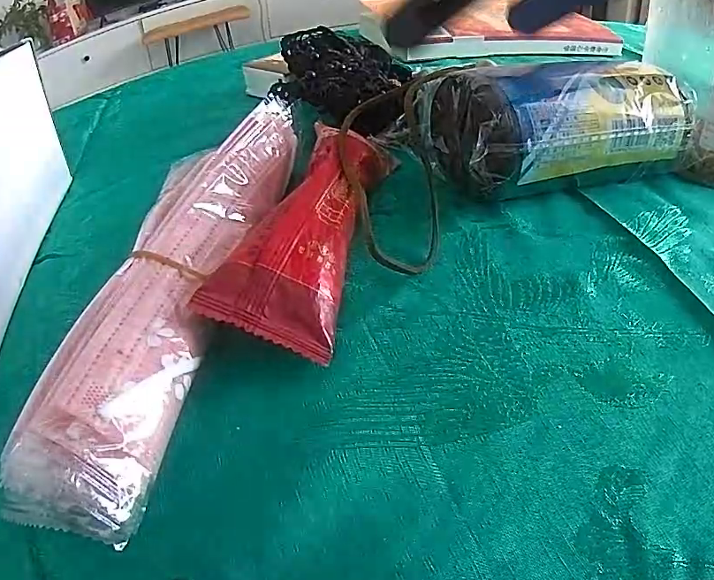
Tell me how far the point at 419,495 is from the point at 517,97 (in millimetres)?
143

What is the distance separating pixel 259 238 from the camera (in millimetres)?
167

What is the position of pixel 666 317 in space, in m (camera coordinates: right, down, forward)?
(0.100, 0.005, 0.158)

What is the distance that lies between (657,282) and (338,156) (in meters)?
0.126

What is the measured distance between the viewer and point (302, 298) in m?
0.150

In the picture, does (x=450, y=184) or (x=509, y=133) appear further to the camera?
(x=450, y=184)

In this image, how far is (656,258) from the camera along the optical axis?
184 millimetres

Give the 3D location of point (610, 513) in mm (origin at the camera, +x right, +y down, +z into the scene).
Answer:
(59, 50, 109)

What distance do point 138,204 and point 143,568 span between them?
0.194 m

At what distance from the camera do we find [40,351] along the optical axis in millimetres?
183

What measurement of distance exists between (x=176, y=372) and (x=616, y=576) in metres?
0.118

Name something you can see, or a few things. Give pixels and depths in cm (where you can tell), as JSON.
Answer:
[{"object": "blue-and-yellow wrapped roll", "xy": [565, 126], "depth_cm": 18.9}, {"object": "red sachet", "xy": [301, 255], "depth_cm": 16.0}, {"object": "brown cord", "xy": [412, 194]}, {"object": "table", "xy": [522, 441], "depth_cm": 12.8}]

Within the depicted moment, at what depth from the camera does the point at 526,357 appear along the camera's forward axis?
0.150m

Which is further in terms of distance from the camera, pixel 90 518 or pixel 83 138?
pixel 83 138

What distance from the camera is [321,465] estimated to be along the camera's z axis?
0.129 meters

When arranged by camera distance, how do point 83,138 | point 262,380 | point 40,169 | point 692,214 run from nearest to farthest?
point 262,380 < point 692,214 < point 40,169 < point 83,138

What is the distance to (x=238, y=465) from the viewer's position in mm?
131

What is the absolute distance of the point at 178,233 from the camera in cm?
16.8
